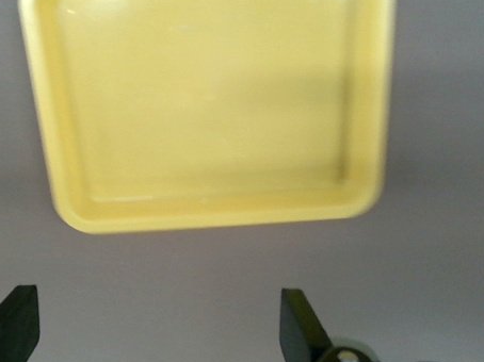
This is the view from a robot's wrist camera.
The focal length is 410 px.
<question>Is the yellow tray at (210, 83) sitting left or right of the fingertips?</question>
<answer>Right.</answer>
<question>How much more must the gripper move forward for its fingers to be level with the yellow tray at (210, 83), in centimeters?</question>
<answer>26.7 centimetres.</answer>
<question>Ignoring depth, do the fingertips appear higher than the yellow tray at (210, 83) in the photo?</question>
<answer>No.</answer>
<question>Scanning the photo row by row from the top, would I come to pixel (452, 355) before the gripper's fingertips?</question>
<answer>No.</answer>
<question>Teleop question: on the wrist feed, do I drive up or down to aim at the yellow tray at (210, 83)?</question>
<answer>Up.</answer>
